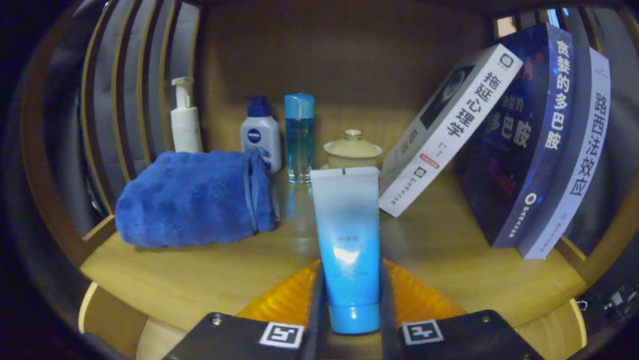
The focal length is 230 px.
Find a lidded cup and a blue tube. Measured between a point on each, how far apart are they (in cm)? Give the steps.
Lidded cup: pixel (352, 151), depth ~ 30.3 cm
Blue tube: pixel (347, 244), depth ~ 11.9 cm
Offset across the image ~ 7.7 cm
Depth offset = 30.3 - 11.9 = 18.4 cm
Straight-line distance = sqrt(offset across the image**2 + depth offset**2) = sqrt(7.7**2 + 18.4**2) = 19.9 cm
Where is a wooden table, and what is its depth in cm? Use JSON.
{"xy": [190, 273], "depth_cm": 15.1}
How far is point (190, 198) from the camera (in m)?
0.170
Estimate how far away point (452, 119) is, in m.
0.211
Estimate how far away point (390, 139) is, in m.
0.398
